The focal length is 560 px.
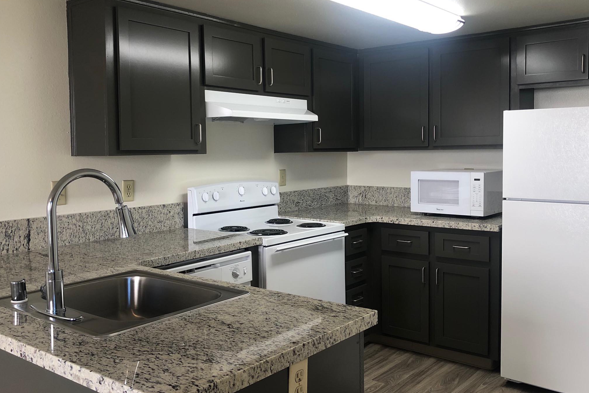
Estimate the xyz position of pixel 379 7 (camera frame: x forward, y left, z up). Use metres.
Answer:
(2.64, -0.40, 0.89)

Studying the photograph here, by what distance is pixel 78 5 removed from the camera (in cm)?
268

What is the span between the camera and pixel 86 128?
2708 mm

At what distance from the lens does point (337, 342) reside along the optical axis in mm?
1345

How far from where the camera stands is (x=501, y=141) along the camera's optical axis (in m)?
3.47

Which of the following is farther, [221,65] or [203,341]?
[221,65]

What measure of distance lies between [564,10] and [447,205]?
1.27 m

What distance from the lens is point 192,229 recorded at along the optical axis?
10.4ft

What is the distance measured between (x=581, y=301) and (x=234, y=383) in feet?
7.57

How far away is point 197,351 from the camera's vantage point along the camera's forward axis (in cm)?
120

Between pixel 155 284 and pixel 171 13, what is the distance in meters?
1.56

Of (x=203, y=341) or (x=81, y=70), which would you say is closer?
(x=203, y=341)

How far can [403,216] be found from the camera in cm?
359

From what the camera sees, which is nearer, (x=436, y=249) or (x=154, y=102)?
(x=154, y=102)

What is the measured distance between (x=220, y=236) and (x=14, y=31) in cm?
136

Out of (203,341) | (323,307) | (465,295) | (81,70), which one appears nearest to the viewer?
(203,341)

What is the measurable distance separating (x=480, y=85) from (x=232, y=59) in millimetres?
1571

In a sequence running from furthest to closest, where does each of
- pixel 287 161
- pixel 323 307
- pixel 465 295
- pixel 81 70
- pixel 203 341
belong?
pixel 287 161
pixel 465 295
pixel 81 70
pixel 323 307
pixel 203 341

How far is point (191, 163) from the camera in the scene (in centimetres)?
336

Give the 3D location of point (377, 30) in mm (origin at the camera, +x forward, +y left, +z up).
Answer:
(3411, -504, 1011)

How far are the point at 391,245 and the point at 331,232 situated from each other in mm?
474

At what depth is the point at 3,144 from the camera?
2.55 metres

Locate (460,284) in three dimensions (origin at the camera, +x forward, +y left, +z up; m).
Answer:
(3.35, -0.99, -0.53)
